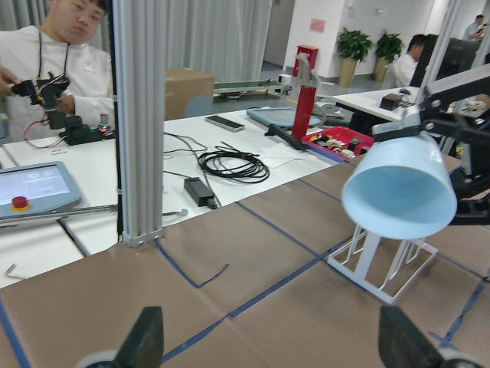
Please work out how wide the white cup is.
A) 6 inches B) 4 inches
B
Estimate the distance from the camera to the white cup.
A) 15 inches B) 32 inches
A
